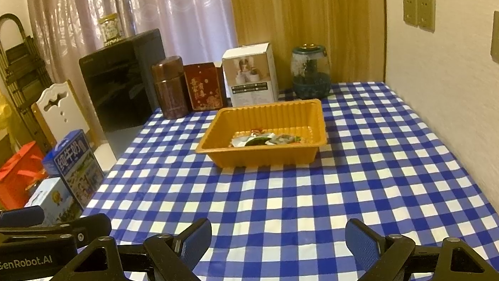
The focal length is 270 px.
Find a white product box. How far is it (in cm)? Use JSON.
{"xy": [250, 75], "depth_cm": 75.2}
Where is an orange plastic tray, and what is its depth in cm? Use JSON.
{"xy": [299, 118], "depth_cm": 69.0}
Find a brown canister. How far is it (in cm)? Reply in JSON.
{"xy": [167, 73], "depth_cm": 77.1}
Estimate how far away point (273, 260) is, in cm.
38.2
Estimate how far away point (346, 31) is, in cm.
80.6
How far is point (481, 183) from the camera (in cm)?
42.6
